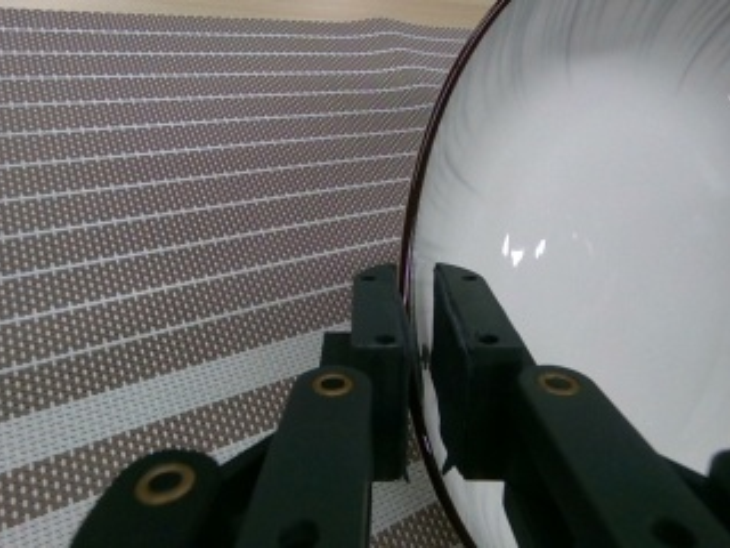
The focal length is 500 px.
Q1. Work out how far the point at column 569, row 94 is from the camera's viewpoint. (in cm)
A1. 14.7 cm

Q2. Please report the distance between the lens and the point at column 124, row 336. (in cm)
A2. 13.3 cm

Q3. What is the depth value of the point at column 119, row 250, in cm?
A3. 14.6 cm

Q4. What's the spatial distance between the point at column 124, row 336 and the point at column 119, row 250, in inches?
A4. 1.1 in

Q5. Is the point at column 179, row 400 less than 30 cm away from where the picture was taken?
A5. yes

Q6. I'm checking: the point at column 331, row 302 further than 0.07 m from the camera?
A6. yes

